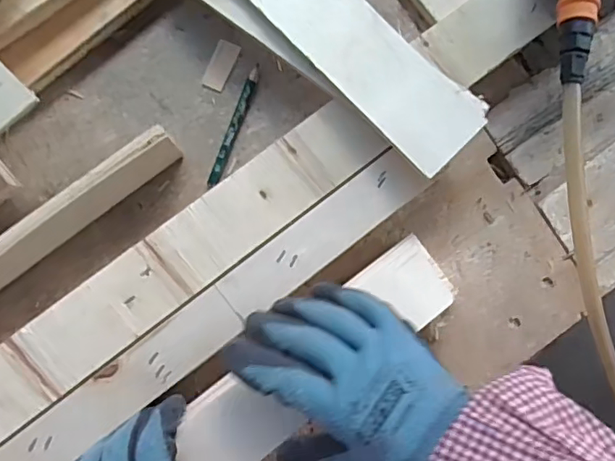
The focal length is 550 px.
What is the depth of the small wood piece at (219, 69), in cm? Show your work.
Endpoints: (231, 42), (209, 89)
Physical size ≈ 3.8 cm
Apparent size = √((231 - 209)² + (89 - 42)²) = 52 px
Distance = focal length × physical size / apparent size = 550 × 3.8 / 52 = 40.2 cm
